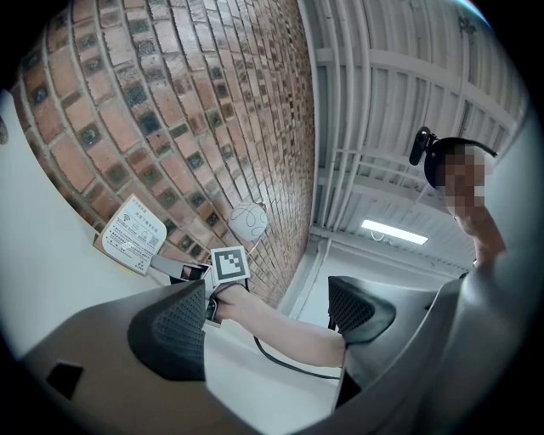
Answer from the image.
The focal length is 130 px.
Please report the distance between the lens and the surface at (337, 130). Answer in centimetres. 119.4 cm
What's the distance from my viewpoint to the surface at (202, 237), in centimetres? 42.1 cm
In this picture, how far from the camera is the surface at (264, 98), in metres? 0.462 m
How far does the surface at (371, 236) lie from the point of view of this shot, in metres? 2.598 m
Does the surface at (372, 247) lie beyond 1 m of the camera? yes
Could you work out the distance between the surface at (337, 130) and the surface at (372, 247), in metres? 2.676 m
